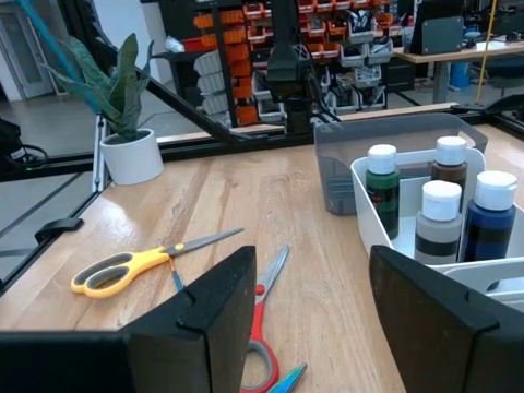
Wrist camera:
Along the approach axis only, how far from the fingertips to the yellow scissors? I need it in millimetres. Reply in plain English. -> The yellow scissors: 223mm.
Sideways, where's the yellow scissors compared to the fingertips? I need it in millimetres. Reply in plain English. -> 192mm to the left to line up with the yellow scissors.
